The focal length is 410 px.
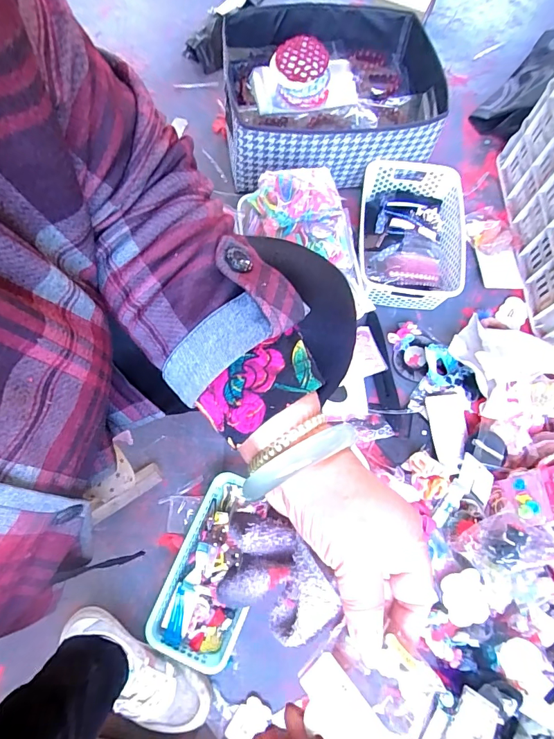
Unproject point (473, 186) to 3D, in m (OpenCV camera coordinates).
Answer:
(0.439, -0.408, 0.910)

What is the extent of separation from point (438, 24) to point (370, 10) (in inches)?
13.65

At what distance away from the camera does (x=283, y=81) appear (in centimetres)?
78.5

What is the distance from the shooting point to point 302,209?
0.669 meters

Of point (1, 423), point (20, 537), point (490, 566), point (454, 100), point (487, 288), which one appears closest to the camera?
point (1, 423)

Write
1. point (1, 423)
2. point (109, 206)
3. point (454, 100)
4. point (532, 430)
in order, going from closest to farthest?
point (1, 423) < point (109, 206) < point (532, 430) < point (454, 100)

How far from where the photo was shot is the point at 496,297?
834 mm

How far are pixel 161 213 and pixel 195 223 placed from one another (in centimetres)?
2.1

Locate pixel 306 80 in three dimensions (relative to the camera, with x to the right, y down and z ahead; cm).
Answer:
(5.6, -54.6, 76.8)

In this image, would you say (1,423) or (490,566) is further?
(490,566)

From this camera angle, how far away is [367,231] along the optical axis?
0.836 metres

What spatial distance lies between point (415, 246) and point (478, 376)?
0.284 m

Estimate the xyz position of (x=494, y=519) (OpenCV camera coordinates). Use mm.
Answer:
(341, 235, 639)

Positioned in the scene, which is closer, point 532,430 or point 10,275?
point 10,275

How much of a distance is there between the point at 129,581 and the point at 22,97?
69.5 centimetres

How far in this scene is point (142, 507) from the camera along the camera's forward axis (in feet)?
2.284

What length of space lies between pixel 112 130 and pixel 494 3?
1388mm

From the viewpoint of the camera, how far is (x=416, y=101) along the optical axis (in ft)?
2.718

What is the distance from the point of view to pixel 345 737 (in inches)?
7.89

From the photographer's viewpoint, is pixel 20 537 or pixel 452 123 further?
pixel 452 123

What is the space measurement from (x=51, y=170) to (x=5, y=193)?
0.022 metres

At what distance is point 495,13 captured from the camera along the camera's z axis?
1.080 metres

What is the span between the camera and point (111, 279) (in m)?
0.251
